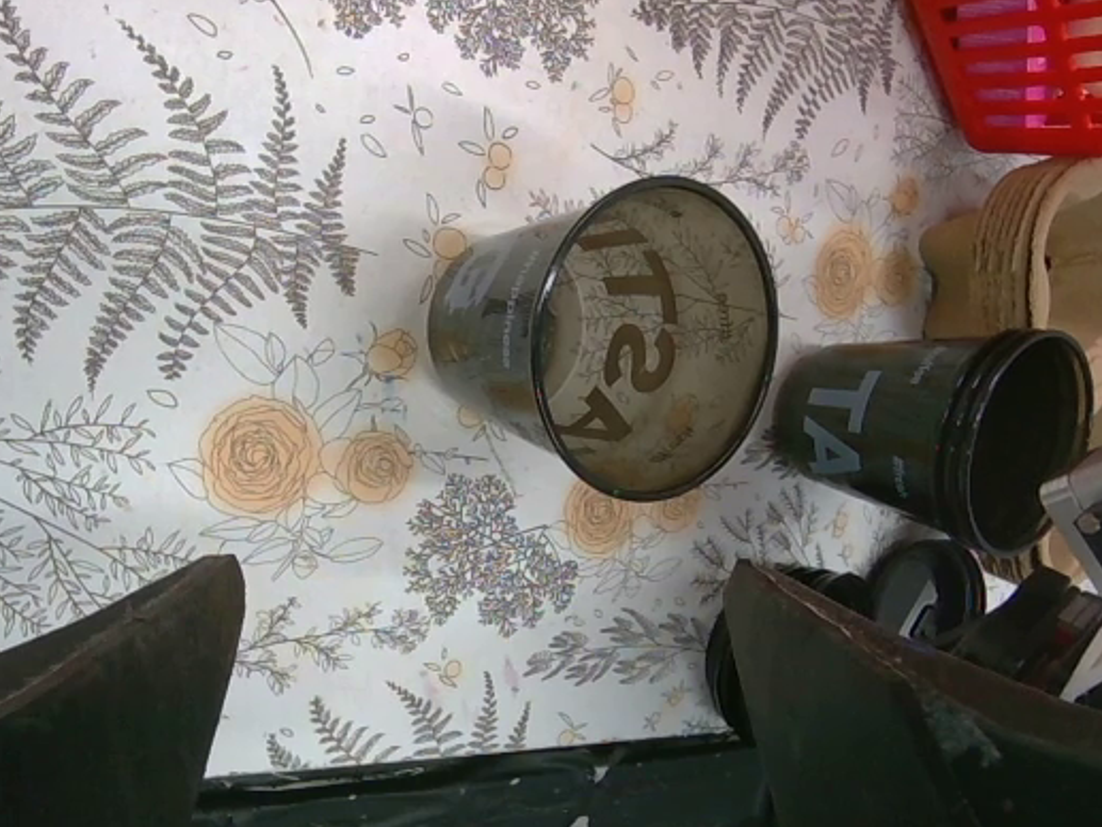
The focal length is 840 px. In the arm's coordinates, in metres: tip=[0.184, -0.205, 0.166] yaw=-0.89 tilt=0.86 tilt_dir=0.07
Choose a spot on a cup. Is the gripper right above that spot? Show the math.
Cup: pixel (606, 329)
Spot straight below the gripper: (236, 459)
Offset right in the picture ~ 0.128 m
Offset up in the picture ~ 0.040 m
Picture right, in the arm's axes = (cos(yaw), sin(yaw)) = (cos(-0.89), sin(-0.89)) = (0.629, -0.777)
Picture up, in the arm's axes = (-sin(yaw), cos(yaw)) = (0.777, 0.629)
Move = offset right * picture right + offset up * picture up = 0.128 * (0.629, -0.777) + 0.040 * (0.777, 0.629) = (0.112, -0.074) m
Goal = tip + move = (0.184, -0.205) + (0.112, -0.074) = (0.296, -0.279) m
Distance to move = sqrt(0.112**2 + (-0.074)**2) = 0.134 m
Lined up (within 0.02 m)? 0.134 >= 0.02, so no
